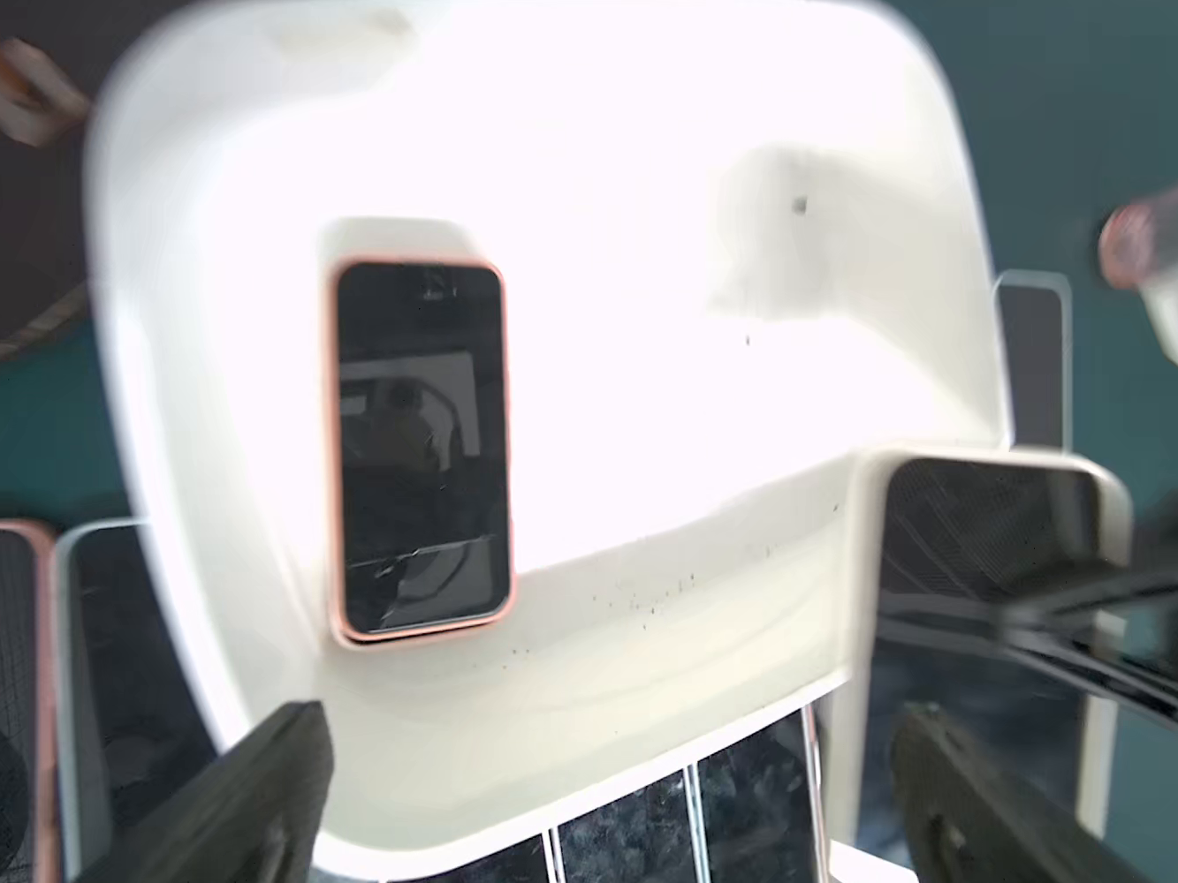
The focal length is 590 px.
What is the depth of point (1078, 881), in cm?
6.2
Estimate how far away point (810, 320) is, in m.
0.348
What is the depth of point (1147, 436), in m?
0.470
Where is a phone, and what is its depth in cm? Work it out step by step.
Location: (418, 411)
Edges: (417, 261), (423, 632)
Span in pixels = √((423 - 417)² + (632 - 261)²) = 371 px
Real span ≈ 14.7 cm
Distance from the camera = focal length · real span / span in pixels = 590 · 14.7 / 371 = 23.4 cm
